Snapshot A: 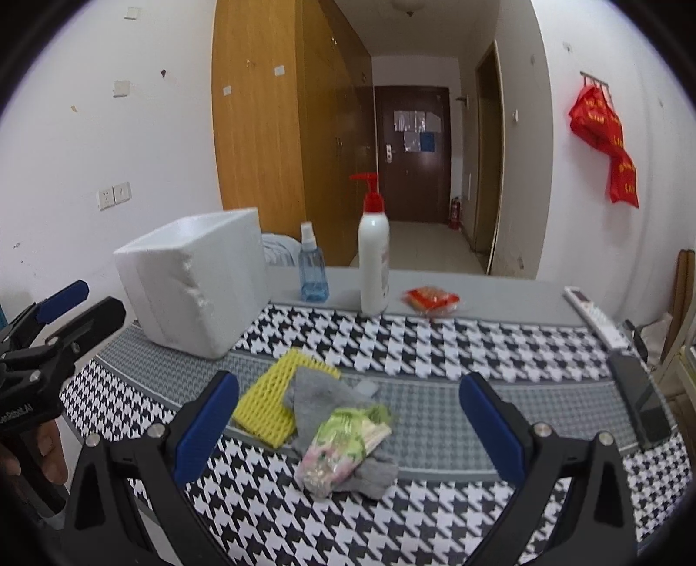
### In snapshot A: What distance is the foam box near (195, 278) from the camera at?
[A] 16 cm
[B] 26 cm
[B] 26 cm

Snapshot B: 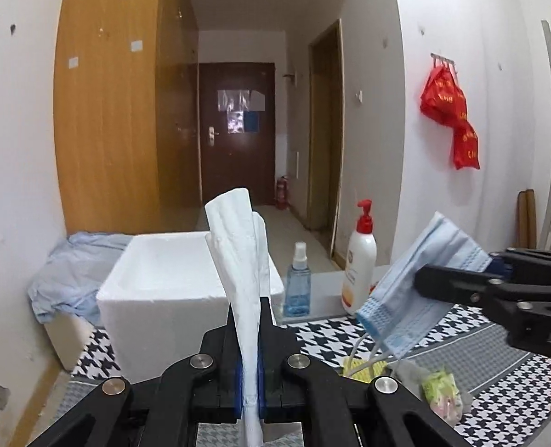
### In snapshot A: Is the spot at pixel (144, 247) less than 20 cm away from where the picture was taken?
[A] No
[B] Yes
[A] No

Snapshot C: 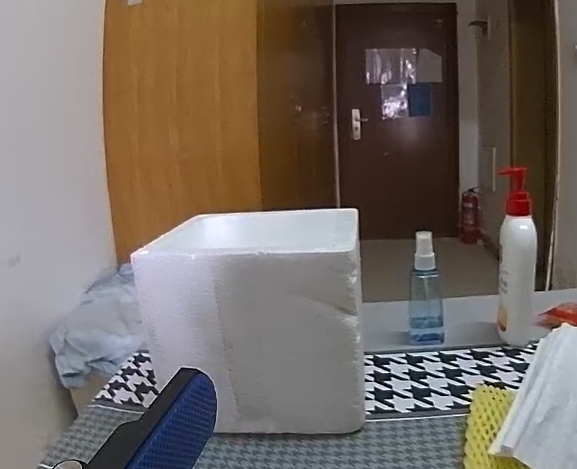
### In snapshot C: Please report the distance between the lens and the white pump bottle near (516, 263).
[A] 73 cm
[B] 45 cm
[B] 45 cm

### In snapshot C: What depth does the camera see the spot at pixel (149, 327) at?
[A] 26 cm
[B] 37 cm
[B] 37 cm

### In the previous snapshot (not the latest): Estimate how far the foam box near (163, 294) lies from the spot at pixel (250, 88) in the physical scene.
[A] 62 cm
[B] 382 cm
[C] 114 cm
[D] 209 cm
[B] 382 cm

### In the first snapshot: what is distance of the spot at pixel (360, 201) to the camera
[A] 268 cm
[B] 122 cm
[A] 268 cm

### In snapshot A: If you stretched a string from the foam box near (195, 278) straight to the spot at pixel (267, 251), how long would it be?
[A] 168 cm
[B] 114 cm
[B] 114 cm

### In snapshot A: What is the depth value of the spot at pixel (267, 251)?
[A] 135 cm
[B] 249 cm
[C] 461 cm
[A] 135 cm

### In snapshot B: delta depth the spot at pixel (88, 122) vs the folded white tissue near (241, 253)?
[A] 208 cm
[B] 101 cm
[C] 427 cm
[B] 101 cm

